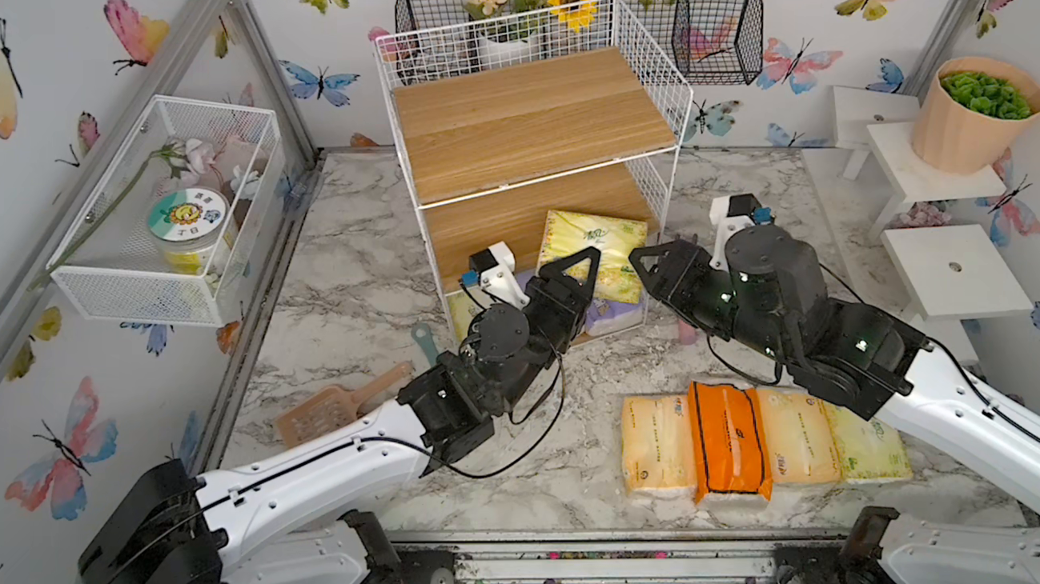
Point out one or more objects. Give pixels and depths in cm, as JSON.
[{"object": "pink pot with green plant", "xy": [972, 114], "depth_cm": 79.0}, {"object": "round green-lidded jar", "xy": [186, 222], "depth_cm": 65.9}, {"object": "artificial pink rose stem", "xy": [230, 163], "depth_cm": 80.0}]
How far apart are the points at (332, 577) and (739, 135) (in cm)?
101.4
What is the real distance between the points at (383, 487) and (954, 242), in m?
0.842
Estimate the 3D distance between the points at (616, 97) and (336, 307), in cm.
60.7
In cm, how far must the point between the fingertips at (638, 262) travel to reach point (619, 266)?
2.3
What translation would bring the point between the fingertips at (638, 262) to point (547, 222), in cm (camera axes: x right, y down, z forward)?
-10.7, -4.6, 3.8
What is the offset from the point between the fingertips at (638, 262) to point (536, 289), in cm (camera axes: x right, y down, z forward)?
-11.4, 2.3, -6.0
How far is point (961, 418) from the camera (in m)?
0.446
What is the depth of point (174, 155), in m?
0.773
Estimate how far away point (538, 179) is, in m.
0.644
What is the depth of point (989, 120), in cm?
78.2
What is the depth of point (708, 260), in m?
0.611
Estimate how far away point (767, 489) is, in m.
0.776
